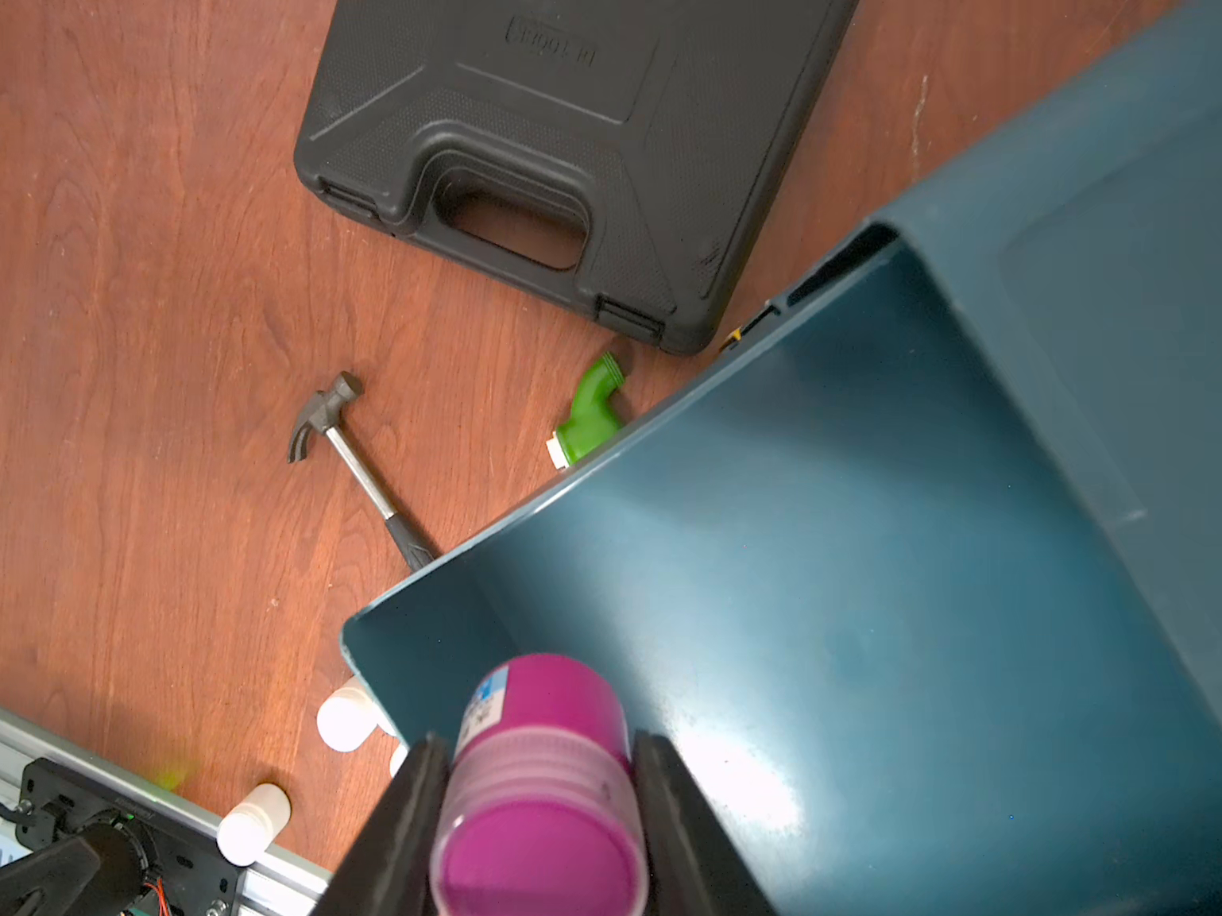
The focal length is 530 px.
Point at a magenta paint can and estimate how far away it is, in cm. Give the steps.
Position in the image: (542, 825)
Edge pixels: (442, 803), (638, 803)
Size in pixels = 638 - 442 = 196 px
Physical size ≈ 2.6 cm
Distance = focal length · physical size / size in pixels = 530 · 2.6 / 196 = 7.0 cm
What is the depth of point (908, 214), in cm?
8.9
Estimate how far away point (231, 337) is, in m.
0.356
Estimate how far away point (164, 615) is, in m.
0.387
